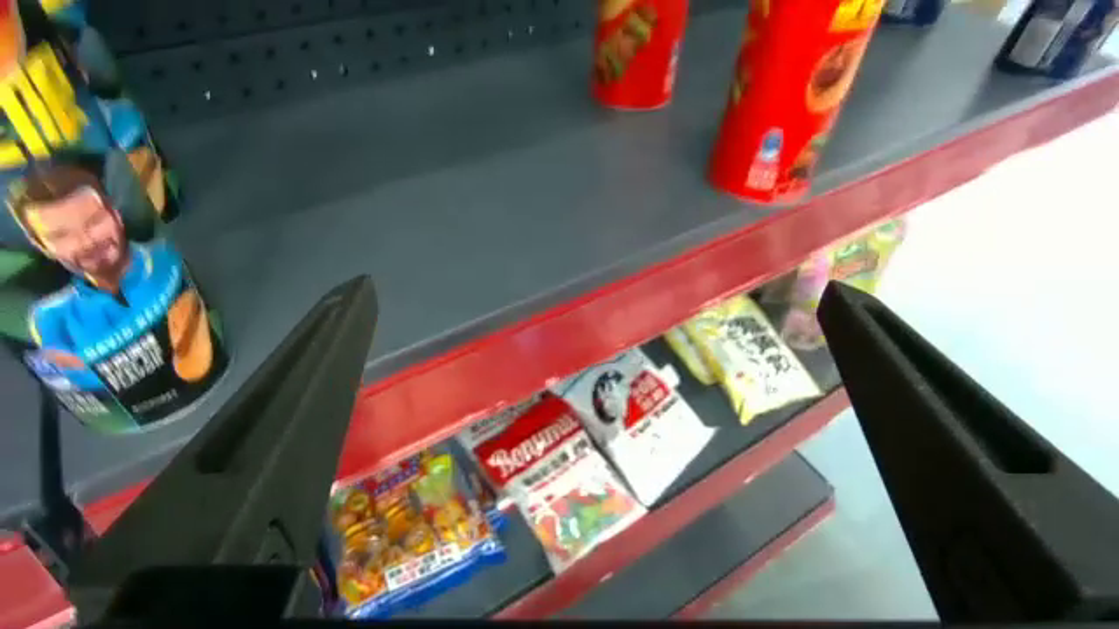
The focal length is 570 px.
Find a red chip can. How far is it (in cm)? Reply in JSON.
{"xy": [806, 37], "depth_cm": 28.8}
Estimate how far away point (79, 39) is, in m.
0.257
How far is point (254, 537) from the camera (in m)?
0.073
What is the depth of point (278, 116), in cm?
42.2
